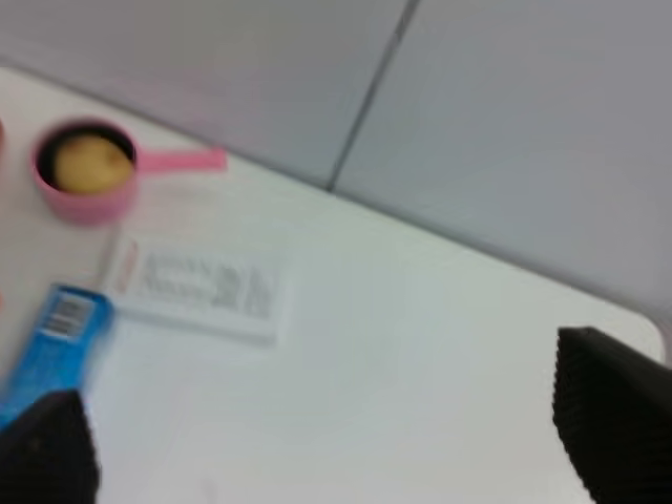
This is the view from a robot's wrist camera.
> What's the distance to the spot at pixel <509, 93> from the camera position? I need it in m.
0.489 meters
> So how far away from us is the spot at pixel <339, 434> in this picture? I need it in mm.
561 millimeters
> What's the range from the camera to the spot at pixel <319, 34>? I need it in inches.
19.8 inches
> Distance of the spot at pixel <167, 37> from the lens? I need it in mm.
554 millimeters
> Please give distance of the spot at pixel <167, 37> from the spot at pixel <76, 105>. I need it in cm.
15.7 centimeters
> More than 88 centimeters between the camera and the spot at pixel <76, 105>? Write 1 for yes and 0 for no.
0
